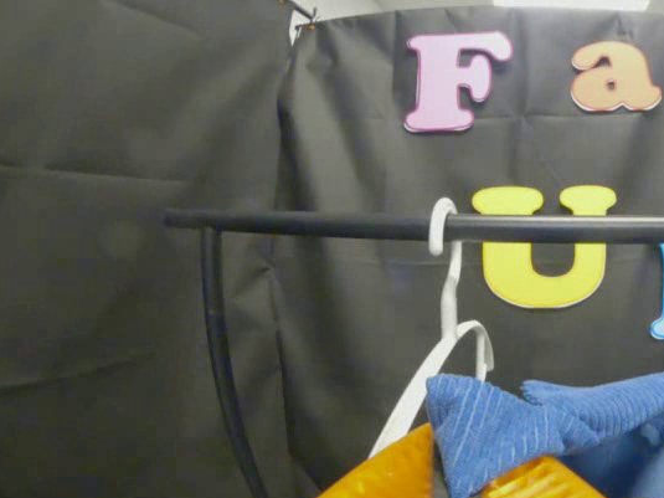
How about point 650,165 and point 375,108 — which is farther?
point 375,108

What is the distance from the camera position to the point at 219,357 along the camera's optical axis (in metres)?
0.367

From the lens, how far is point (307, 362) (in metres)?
1.001

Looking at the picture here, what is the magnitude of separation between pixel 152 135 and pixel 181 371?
566 millimetres

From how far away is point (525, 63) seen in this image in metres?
0.854

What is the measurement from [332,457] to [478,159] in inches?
40.12

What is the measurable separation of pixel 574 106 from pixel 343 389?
1.029 meters

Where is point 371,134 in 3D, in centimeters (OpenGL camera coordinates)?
(9.7, 34.6, -102.3)

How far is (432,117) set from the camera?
3.176 ft

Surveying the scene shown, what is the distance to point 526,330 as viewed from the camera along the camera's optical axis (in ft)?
2.782

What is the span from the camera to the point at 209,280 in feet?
1.145

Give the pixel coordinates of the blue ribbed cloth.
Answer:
(654, 426)

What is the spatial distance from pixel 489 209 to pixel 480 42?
541 millimetres

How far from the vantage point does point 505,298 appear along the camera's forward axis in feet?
2.871

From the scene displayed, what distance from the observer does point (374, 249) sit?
0.974 m

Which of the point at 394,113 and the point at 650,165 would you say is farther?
the point at 394,113

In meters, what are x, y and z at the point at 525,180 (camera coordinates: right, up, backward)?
(0.470, 0.190, -0.874)
